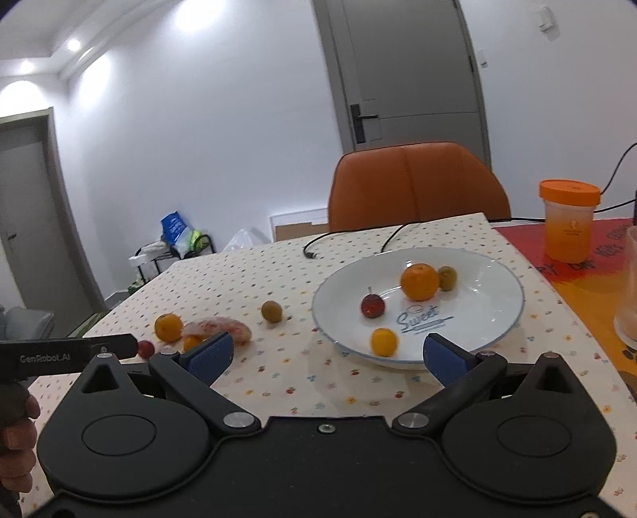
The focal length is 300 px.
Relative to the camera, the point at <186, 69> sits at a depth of 1.5 m.
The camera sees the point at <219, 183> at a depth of 1.8 m.
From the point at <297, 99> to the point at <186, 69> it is 0.8 m.
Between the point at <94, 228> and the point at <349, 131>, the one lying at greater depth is the point at <94, 228>.
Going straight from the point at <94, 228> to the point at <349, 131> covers 2.4 m.
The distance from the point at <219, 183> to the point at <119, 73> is 1.4 m.
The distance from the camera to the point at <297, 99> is 1.6 m.
